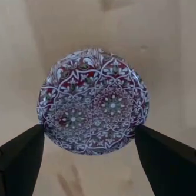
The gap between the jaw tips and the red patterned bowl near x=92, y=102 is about 2.0cm.
